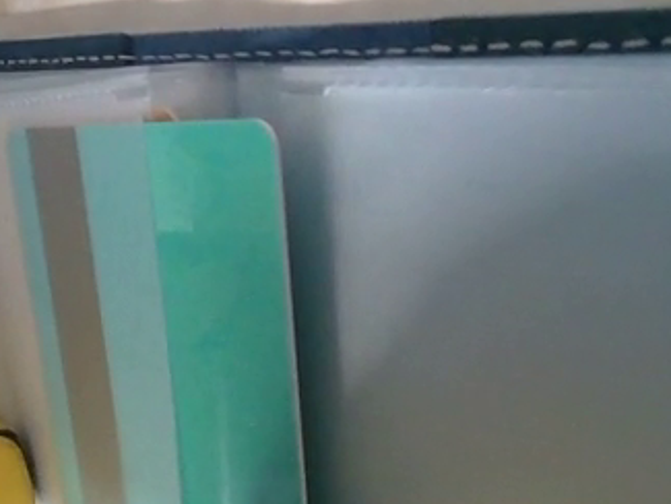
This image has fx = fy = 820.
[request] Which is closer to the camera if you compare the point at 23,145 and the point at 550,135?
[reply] The point at 550,135
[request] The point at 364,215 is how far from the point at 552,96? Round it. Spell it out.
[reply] Two centimetres
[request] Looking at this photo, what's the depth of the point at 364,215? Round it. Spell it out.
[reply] Nine centimetres
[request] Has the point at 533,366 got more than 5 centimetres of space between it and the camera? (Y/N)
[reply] Y
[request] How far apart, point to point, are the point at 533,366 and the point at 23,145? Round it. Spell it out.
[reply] Eight centimetres
